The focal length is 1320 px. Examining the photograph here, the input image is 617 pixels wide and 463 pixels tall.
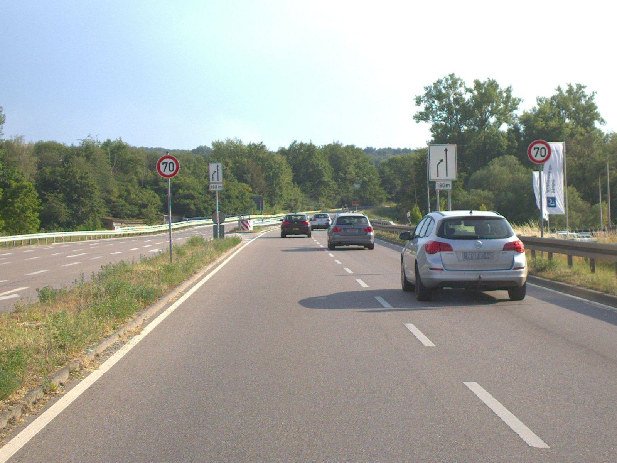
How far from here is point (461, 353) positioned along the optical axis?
1426 centimetres

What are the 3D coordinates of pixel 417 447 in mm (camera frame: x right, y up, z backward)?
(709, -1393, -8577)

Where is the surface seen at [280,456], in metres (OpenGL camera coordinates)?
(-0.17, -1.39, -8.21)

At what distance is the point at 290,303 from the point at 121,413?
466 inches

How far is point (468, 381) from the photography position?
11.9 metres

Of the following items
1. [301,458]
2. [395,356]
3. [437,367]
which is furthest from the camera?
[395,356]

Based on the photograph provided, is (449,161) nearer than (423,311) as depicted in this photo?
No

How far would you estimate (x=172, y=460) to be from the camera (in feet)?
27.0

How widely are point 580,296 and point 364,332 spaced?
24.6ft

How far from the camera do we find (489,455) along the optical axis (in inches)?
324

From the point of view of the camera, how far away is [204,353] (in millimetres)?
14272

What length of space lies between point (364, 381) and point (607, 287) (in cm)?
1171

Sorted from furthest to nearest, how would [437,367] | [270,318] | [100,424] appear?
[270,318]
[437,367]
[100,424]

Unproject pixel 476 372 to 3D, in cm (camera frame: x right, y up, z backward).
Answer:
(159, -133, -1252)

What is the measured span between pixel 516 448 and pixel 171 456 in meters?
2.22

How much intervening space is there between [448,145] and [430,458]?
51276 mm

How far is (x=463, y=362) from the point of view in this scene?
43.8ft

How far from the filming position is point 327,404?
10586 millimetres

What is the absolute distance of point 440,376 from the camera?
1221cm

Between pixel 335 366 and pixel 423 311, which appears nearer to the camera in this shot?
pixel 335 366

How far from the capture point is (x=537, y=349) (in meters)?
14.5

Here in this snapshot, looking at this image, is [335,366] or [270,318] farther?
[270,318]

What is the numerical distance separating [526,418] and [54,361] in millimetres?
4406
